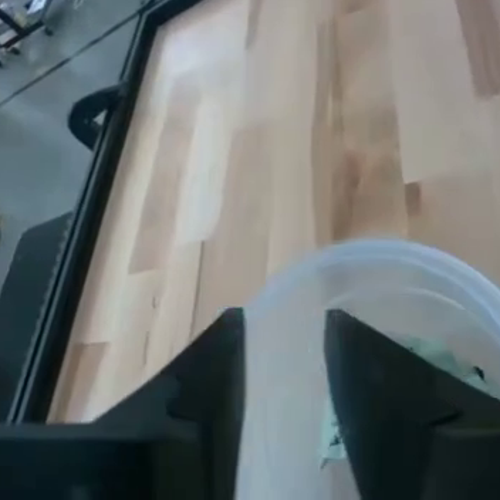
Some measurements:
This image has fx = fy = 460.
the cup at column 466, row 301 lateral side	right
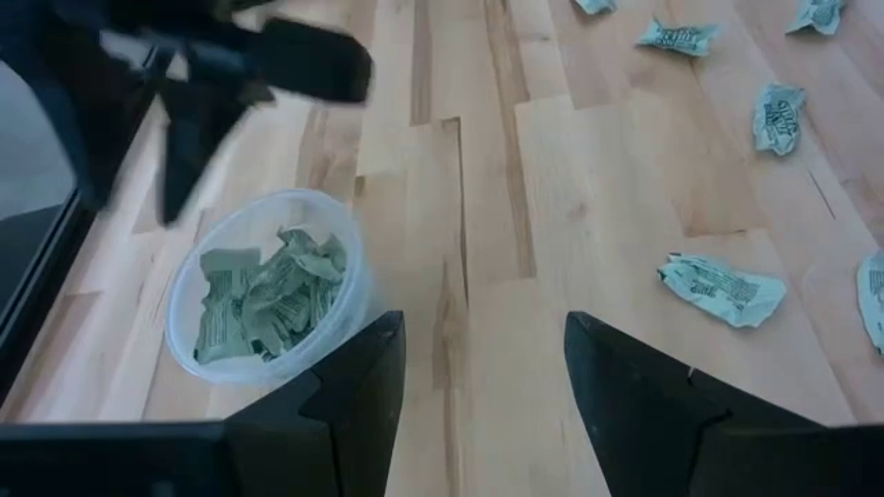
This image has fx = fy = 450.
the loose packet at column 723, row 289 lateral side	right
